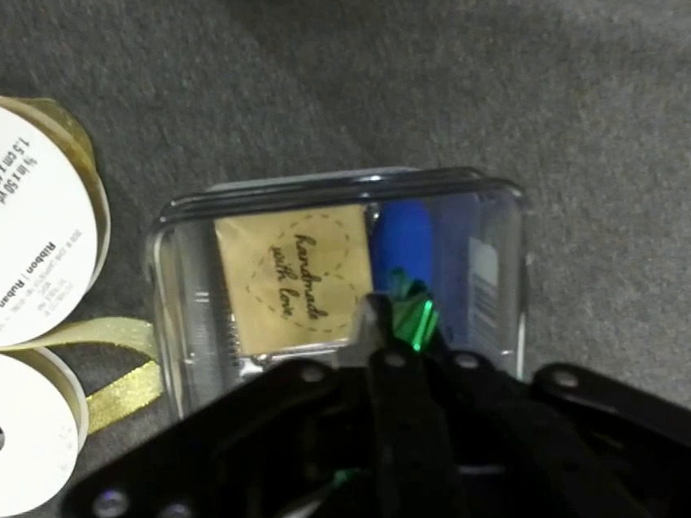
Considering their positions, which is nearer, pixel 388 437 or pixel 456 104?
pixel 388 437

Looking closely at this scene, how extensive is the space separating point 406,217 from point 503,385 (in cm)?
9.6

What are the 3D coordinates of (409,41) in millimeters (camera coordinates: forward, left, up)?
(239, -25, 86)

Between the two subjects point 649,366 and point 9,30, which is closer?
point 9,30

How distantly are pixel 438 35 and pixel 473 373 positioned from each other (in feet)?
0.53

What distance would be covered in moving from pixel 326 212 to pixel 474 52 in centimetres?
9.8

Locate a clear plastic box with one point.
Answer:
(520,278)

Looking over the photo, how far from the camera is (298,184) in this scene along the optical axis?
0.604 ft

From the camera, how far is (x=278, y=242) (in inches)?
7.92

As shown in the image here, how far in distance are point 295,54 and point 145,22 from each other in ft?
0.19

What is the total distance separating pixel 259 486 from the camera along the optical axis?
0.10 metres

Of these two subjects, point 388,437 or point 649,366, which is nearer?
point 388,437

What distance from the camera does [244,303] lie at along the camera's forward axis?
207mm

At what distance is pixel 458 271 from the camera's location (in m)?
0.20

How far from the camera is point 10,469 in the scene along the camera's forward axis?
9.90 inches

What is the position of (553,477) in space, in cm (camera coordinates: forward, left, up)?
(8.8, -3.0, -3.1)

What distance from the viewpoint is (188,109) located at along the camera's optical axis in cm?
23.4

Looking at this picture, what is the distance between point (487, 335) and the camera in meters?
0.19
